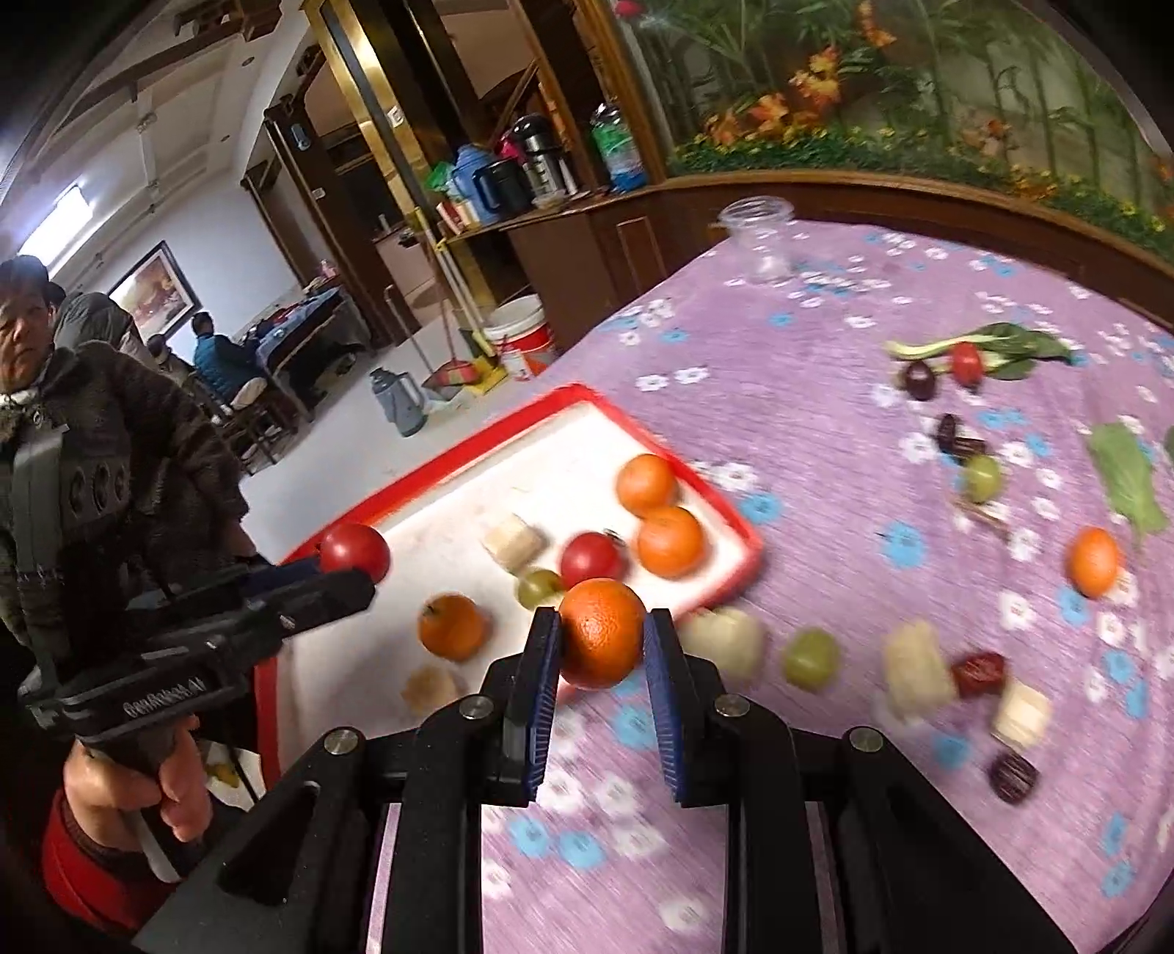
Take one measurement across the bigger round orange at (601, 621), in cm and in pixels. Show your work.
Actual span ≈ 3.2 cm
Endpoints: (600, 578), (605, 687)
Apparent span = √((605 − 600)² + (687 − 578)²) = 109 px
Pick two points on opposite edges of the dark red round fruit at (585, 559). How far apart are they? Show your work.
Actual span ≈ 3.4 cm
Endpoints: (560, 564), (626, 551)
Apparent span = √((626 − 560)² + (564 − 551)²) = 67 px
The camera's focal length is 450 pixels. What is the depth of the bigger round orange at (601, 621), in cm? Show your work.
Distance from the camera = focal length × actual span ÷ apparent span = 450 × 3.2 ÷ 109 = 13.2 cm
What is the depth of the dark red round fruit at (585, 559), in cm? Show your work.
Distance from the camera = focal length × actual span ÷ apparent span = 450 × 3.4 ÷ 67 = 22.8 cm
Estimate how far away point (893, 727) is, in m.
0.142
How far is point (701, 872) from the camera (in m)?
0.130
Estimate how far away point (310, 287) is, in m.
3.270
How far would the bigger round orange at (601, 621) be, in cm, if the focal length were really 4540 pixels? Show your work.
Distance from the camera = focal length × actual span ÷ apparent span = 4540 × 3.2 ÷ 109 = 133.3 cm
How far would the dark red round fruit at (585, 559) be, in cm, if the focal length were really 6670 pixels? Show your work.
Distance from the camera = focal length × actual span ÷ apparent span = 6670 × 3.4 ÷ 67 = 338.5 cm
